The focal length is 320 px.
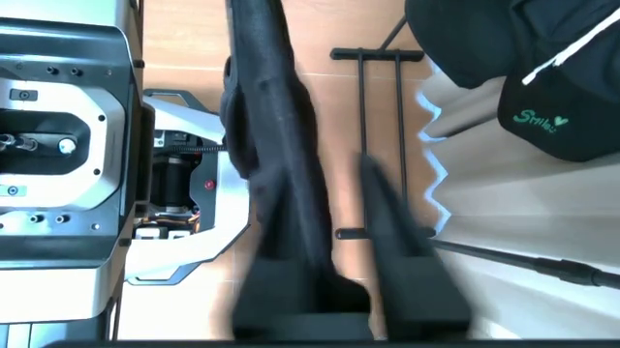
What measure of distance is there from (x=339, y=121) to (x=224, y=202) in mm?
607

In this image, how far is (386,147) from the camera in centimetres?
132.1

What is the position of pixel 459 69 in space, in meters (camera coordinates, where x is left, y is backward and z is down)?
(-0.314, -0.649, -0.221)

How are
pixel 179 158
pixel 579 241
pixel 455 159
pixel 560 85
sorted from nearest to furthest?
pixel 560 85 < pixel 579 241 < pixel 179 158 < pixel 455 159

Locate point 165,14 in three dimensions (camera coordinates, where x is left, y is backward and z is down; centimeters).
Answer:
(56.2, -120.6, -62.7)

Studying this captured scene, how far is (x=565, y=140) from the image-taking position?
0.652 meters

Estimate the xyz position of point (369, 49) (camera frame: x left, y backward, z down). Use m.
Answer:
(-0.257, -1.324, -0.532)

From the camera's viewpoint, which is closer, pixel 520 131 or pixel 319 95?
pixel 520 131

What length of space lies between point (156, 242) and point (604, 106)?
1074mm

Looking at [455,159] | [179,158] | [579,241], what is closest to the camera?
[579,241]

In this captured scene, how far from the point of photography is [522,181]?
2.683 ft

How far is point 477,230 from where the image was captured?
41.50 inches

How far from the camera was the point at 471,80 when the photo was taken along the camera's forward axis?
0.680 meters

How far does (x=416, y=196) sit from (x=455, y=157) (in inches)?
8.88

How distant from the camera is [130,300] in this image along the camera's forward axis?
1.134 meters

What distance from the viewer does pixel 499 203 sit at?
0.960 meters

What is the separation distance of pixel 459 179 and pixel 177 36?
1.201m

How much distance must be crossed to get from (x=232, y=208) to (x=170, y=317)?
535mm

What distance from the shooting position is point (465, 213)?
118.2 cm

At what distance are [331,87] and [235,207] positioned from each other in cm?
67.3

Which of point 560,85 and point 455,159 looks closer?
point 560,85

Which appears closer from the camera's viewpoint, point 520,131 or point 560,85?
point 560,85

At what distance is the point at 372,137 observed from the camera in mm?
1319
